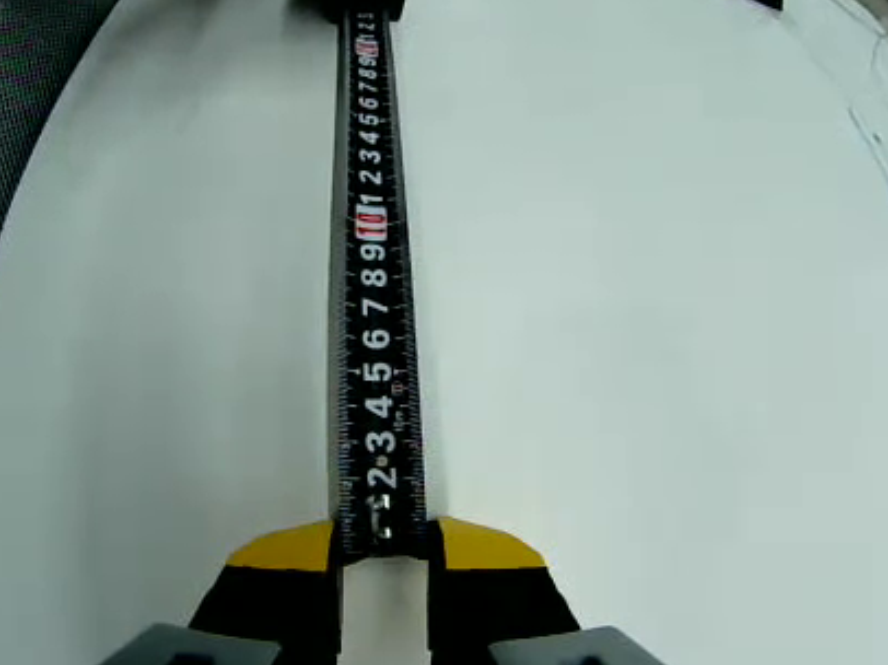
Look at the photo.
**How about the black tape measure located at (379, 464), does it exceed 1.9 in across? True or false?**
false

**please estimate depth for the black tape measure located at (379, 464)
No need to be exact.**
11 cm

